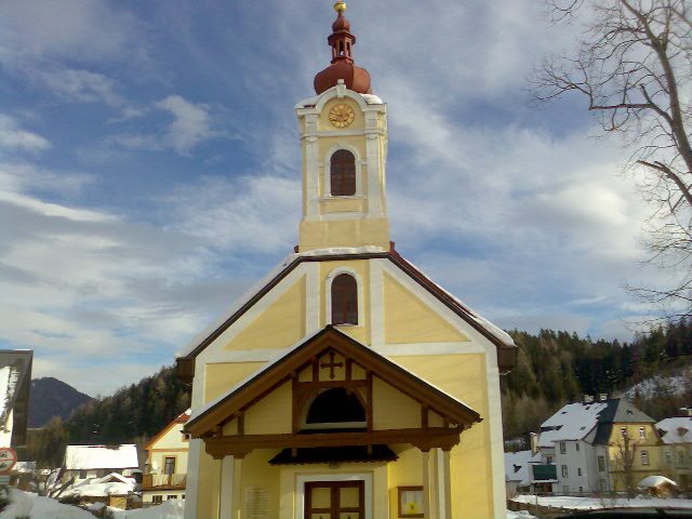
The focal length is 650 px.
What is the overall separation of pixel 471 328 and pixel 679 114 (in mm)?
7662

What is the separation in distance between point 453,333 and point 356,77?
30.7 feet

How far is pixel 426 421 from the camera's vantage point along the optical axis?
1505cm

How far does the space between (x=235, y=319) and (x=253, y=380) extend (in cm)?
374

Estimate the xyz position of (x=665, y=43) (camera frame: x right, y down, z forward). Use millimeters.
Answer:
(6152, -4154, 12570)

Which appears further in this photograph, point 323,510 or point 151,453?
point 151,453

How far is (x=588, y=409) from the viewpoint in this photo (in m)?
70.1

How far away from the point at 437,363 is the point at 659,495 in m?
39.5

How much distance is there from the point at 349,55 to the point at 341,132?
4.02 meters

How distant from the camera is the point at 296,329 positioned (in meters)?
18.6

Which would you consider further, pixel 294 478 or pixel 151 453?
pixel 151 453

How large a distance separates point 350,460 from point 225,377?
4.52 metres

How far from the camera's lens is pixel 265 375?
49.9 ft

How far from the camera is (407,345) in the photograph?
18.0m

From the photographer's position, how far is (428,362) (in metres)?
17.8

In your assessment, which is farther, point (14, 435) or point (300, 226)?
point (14, 435)

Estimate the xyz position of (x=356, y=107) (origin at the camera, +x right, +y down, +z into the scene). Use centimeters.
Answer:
(33, -488, 2097)

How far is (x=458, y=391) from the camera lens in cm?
1747

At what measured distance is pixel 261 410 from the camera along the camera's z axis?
15781 mm

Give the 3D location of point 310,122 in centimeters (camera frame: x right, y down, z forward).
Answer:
(-112, -437, 2086)

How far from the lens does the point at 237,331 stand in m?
18.6

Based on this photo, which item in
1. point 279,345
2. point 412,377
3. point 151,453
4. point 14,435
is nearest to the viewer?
point 412,377

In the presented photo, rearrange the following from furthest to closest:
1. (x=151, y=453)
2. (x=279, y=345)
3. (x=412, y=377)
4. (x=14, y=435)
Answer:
1. (x=151, y=453)
2. (x=14, y=435)
3. (x=279, y=345)
4. (x=412, y=377)
